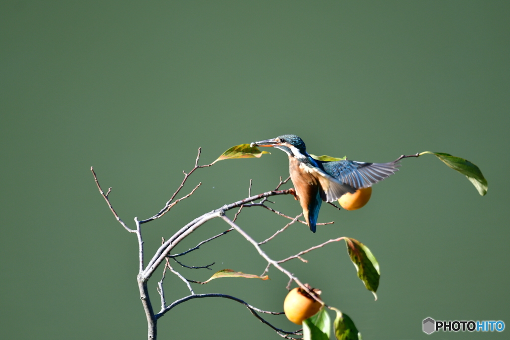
<question>Does the persimmon fruit near <301, 304> measure wider than 0.02 m across?</question>
<answer>Yes</answer>
<question>Guess the length of the yellowing leaf near <233, 275>. Answer in meters. Digits only.</question>
<answer>0.073</answer>
<question>Estimate the distance from the camera to the kingfisher. Answer in meters. Digits only.</question>
<answer>0.604</answer>
<question>Not the pixel distance, the real one: how far is the persimmon fruit near <301, 304> from the bare branch near <196, 225> (meters)? Digits only.</question>
<answer>0.128</answer>
